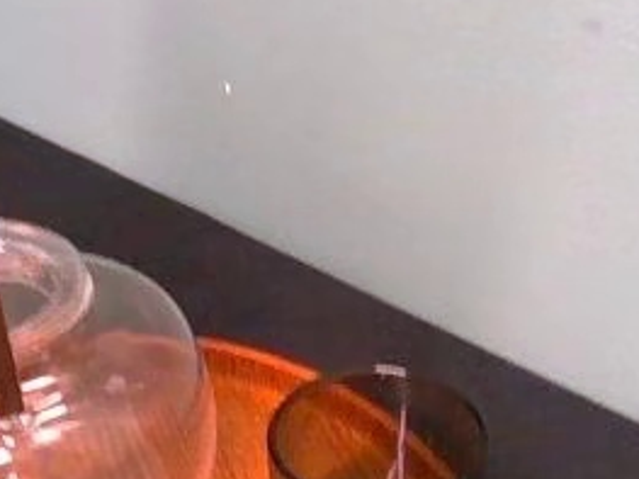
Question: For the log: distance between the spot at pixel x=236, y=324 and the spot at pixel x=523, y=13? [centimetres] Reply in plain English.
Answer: The straight-line distance between the spot at pixel x=236, y=324 and the spot at pixel x=523, y=13 is 18.4 centimetres.

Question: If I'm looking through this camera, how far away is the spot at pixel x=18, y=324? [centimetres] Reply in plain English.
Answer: The range from the camera to the spot at pixel x=18, y=324 is 28.0 centimetres.

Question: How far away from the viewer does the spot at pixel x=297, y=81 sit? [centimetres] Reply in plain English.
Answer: The z-distance from the camera to the spot at pixel x=297, y=81 is 48.0 centimetres.

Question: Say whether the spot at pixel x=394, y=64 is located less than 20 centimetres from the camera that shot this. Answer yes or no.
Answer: no

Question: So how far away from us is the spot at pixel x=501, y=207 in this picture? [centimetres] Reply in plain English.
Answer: The spot at pixel x=501, y=207 has a depth from the camera of 41.1 centimetres.

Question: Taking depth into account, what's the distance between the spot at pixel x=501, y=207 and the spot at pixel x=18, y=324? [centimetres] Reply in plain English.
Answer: The estimated distance from the spot at pixel x=18, y=324 to the spot at pixel x=501, y=207 is 21.4 centimetres.

